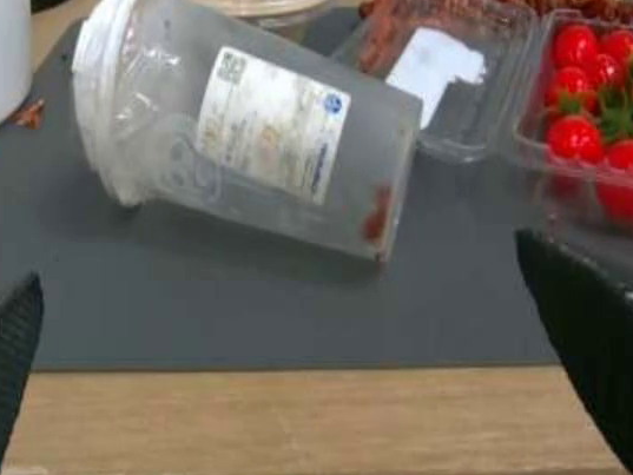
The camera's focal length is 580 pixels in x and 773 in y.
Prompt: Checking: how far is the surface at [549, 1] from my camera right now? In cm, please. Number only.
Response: 49.2

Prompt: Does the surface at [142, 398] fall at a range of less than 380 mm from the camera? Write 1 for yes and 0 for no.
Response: 1

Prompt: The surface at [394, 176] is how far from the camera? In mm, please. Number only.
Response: 239

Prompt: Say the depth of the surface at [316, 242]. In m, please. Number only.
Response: 0.264

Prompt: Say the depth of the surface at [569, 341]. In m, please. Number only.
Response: 0.111

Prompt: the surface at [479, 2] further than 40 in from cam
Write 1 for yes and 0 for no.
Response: 0

